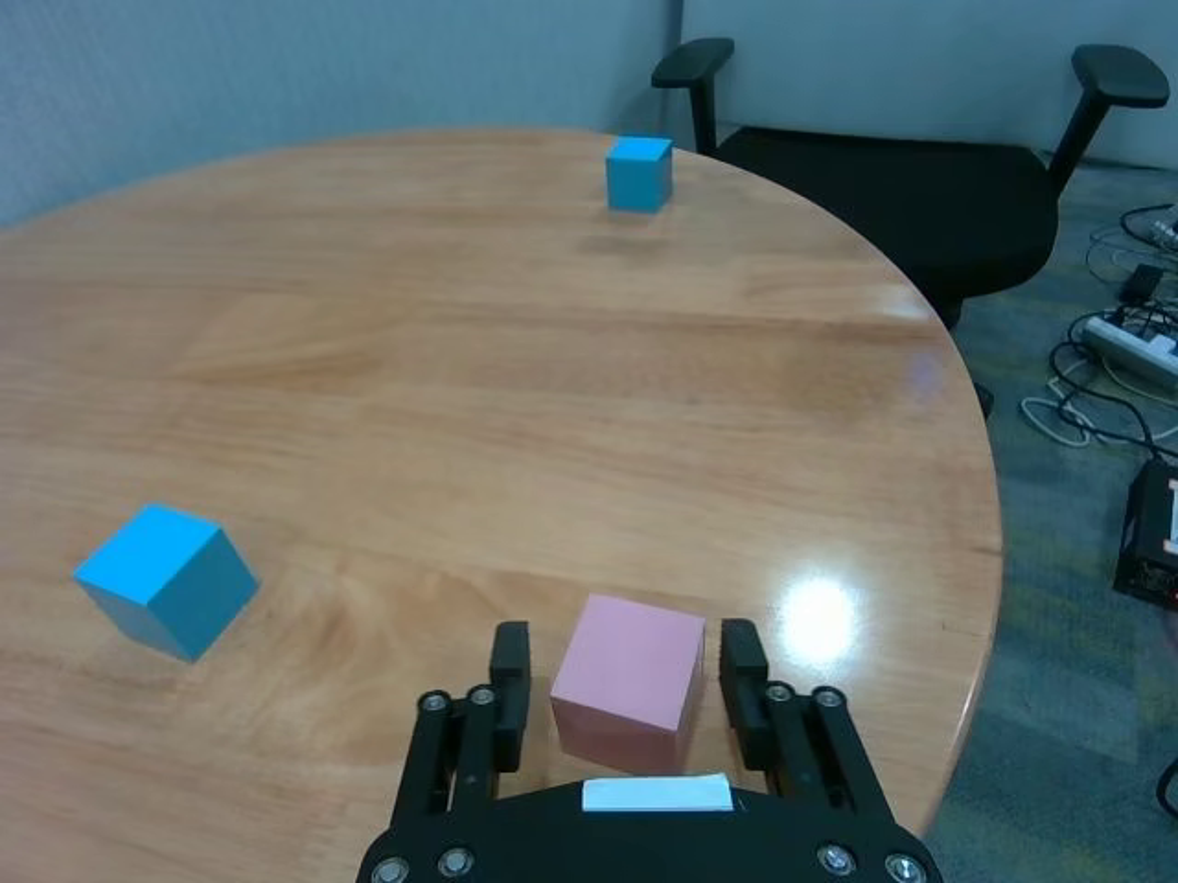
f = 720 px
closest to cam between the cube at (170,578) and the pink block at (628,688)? the pink block
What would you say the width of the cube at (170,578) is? around 4.4cm
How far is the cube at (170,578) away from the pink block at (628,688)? around 13.1cm
